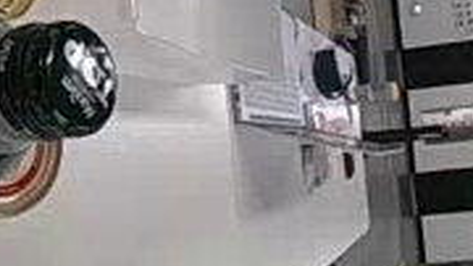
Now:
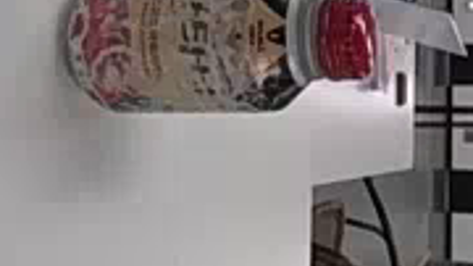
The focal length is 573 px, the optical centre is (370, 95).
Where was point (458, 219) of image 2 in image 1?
[428, 222]
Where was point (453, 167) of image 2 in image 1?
[417, 171]
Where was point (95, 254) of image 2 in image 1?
out of view
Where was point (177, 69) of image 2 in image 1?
out of view
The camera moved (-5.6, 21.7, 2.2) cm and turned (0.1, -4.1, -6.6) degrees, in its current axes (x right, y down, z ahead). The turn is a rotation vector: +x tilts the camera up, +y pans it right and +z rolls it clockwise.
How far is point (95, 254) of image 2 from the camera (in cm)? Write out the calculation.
Match in image 1: out of view, so can't triangulate
Depth by eye ≈ 27.2 cm
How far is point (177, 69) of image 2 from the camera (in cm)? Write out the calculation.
Match in image 1: out of view, so can't triangulate
Depth by eye ≈ 23.9 cm
